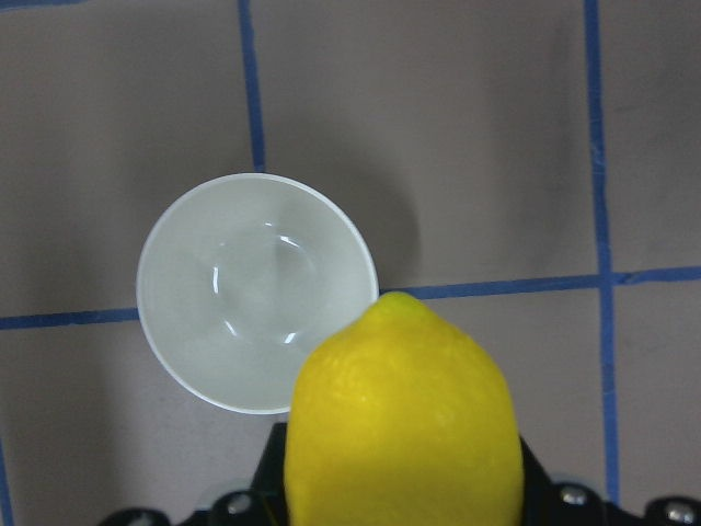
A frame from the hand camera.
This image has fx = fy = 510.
Question: Can you tell how far the point at [508, 475] is from the camera? (Unit: millimeters) Number only.
Answer: 119

Question: Please determine how far apart the point at [246, 289] and the point at [149, 365] are. (Unit: millimeters) Number only.
Answer: 100

Question: Can you tell how far the point at [240, 471] is from the camera? (Unit: millimeters) Number only.
Answer: 405

